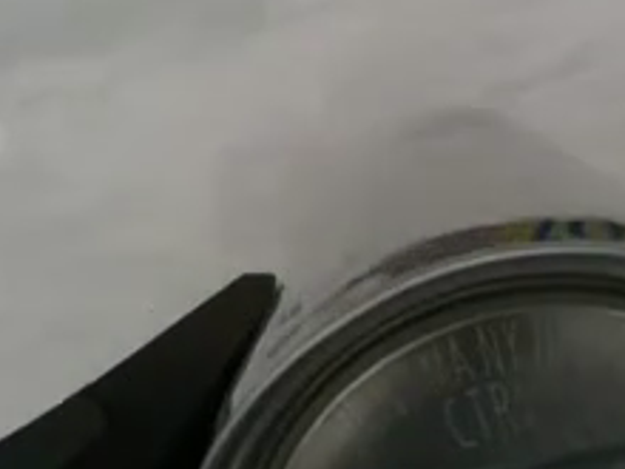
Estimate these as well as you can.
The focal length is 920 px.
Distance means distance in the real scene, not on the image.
How long would a straight line from the spot at [234, 439] to the spot at [345, 7] be?
Answer:
18.7 cm
Between the spot at [234, 439] and the spot at [345, 7], which is further from where the shot was taken?
Answer:
the spot at [345, 7]
I want to know how far the spot at [214, 152] is from the camera.
Answer:
25.2 cm
Can you tell me which is farther away, the spot at [438, 439] or the spot at [365, 66]?
Answer:
the spot at [365, 66]
Please tell me the depth of the spot at [134, 208] as seen from the camera.
Answer:
25.6 cm
Please report the distance between the lens and the spot at [592, 95].
Answer:
24.1 cm
